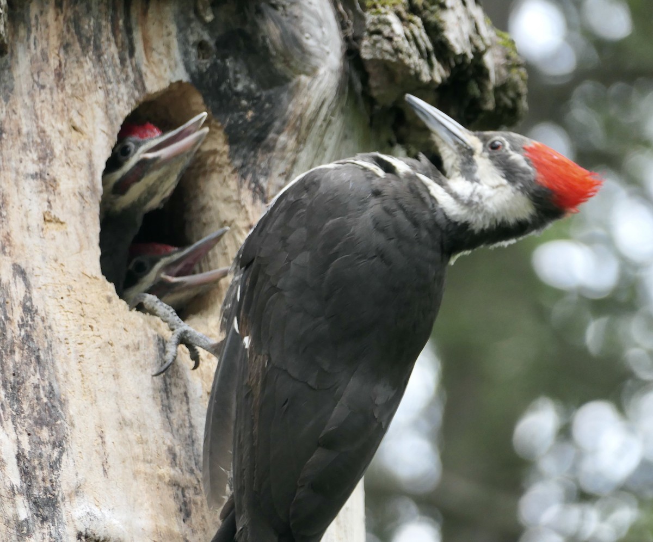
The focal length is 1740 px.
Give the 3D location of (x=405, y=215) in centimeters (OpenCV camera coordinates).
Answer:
(26, -18, 568)

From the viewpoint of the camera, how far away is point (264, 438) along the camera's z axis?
16.9ft

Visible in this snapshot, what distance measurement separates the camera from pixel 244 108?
661 centimetres

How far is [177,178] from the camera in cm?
702

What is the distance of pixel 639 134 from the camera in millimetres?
11062

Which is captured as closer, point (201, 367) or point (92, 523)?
point (92, 523)

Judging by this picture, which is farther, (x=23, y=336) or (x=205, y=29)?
(x=205, y=29)

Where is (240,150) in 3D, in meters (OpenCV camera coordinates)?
(-0.33, -0.46, 6.67)

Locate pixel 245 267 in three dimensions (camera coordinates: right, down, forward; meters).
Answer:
(-0.28, -0.01, 6.05)

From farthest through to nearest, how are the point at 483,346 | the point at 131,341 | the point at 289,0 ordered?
the point at 483,346 > the point at 289,0 > the point at 131,341

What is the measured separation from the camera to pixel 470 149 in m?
6.37

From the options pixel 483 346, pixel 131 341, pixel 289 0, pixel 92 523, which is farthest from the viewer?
pixel 483 346

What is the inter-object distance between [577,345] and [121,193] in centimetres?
473

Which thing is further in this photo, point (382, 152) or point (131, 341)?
point (382, 152)

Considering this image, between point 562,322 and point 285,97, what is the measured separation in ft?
16.3

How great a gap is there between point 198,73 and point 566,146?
5.24m

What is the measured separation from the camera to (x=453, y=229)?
232 inches

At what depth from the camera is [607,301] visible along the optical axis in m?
10.7

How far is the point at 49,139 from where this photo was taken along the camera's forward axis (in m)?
5.62

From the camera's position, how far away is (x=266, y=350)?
5473 mm

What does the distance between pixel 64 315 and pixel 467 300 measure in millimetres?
6714

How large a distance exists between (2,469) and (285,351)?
3.97 ft

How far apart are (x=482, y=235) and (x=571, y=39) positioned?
562 cm
